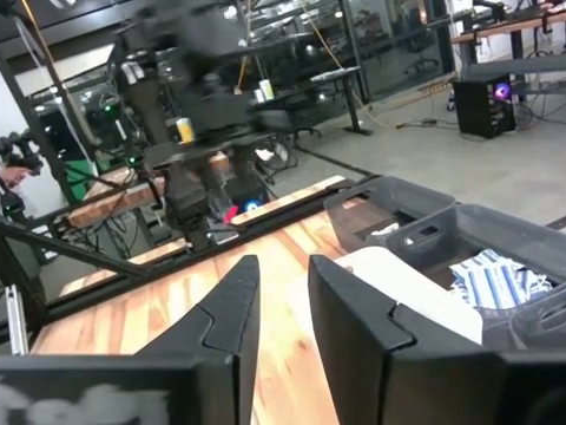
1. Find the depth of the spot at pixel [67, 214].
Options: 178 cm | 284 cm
178 cm
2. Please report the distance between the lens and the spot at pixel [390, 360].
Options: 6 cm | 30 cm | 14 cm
6 cm
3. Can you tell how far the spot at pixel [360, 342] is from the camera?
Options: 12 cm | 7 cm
7 cm
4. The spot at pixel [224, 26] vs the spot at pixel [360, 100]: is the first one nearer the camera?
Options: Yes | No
Yes
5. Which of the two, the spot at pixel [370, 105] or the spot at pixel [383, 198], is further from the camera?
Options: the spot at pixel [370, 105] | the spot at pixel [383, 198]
the spot at pixel [370, 105]
